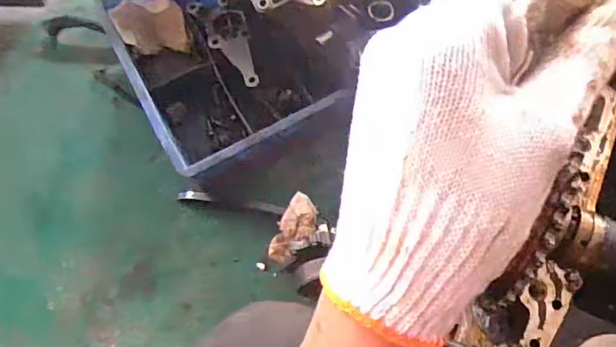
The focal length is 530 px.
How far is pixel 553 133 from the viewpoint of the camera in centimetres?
15.3

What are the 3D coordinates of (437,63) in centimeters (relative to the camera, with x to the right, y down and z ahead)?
(3.8, -3.2, 15.0)

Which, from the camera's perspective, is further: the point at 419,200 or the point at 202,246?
the point at 202,246

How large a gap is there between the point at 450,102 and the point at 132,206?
80.6 cm

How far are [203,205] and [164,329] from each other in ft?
0.647

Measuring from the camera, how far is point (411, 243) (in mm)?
156

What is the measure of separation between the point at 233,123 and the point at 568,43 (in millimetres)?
767

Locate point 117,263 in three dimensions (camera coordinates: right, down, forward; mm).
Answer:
(-280, 138, 854)

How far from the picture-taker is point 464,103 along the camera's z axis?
5.92 inches

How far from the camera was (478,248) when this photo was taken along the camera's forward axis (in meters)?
0.153

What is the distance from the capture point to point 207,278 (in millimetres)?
848

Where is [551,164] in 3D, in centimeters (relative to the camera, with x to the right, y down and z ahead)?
(7.6, -0.3, 15.4)

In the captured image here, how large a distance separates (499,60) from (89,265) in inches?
32.05

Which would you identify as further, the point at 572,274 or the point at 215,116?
the point at 215,116

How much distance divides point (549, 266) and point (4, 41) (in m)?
1.035

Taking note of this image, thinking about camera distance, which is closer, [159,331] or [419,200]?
[419,200]

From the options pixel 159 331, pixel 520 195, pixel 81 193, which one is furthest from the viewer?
pixel 81 193

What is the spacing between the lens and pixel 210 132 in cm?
89.5

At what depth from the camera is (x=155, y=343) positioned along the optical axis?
2.620 ft

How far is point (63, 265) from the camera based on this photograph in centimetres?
86.7

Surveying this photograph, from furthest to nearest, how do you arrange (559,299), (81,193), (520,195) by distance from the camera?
(81,193) > (559,299) > (520,195)

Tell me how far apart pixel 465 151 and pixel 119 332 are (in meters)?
0.760

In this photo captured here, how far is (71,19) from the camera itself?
3.441ft
